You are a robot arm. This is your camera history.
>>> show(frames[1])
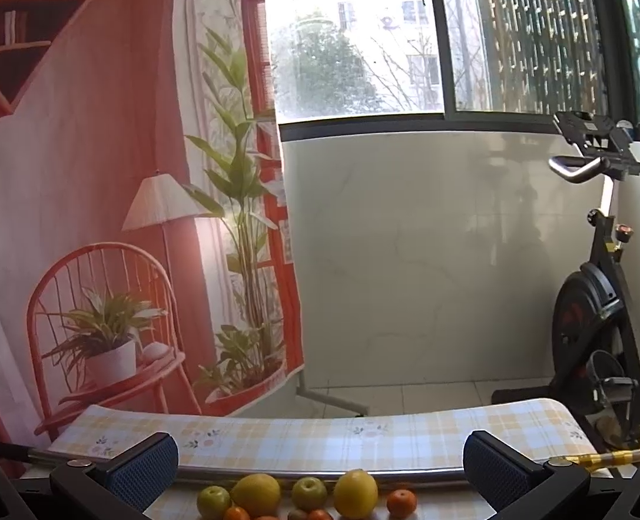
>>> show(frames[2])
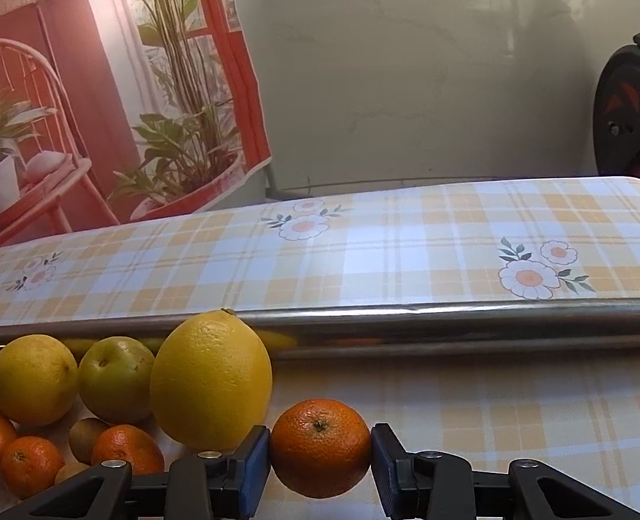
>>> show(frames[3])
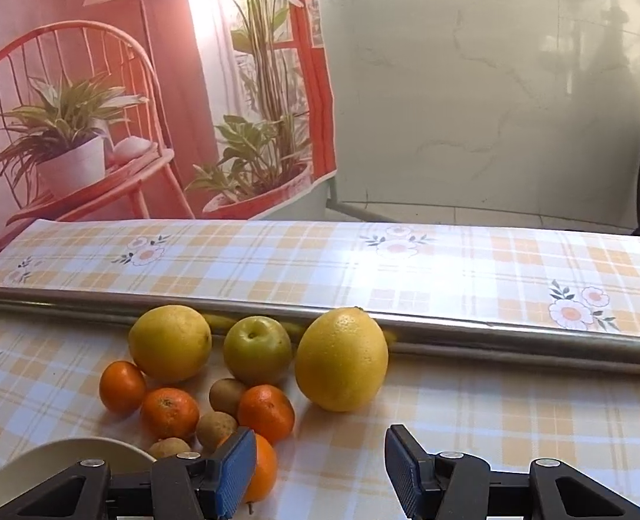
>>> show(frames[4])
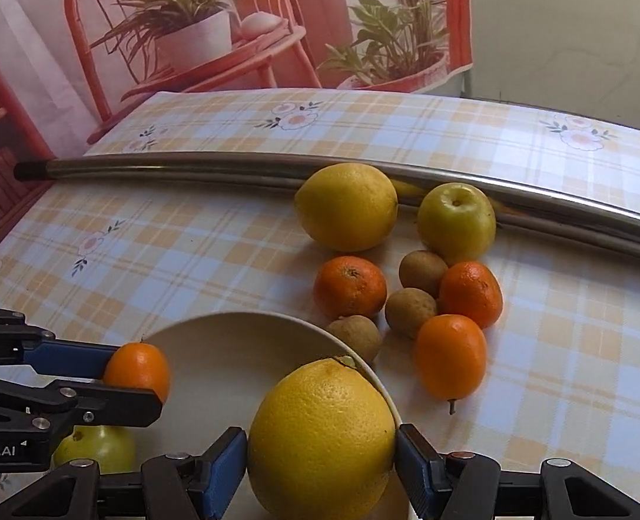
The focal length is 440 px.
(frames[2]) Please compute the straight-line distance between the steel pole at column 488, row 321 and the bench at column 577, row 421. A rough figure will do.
7 cm
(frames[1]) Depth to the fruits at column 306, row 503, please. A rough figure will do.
48 cm
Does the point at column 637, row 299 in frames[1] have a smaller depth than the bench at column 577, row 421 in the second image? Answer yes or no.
No
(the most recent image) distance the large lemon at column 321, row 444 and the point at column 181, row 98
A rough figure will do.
58 cm
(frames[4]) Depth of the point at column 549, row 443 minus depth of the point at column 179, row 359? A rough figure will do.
-7 cm
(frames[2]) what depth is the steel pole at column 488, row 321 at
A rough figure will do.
20 cm
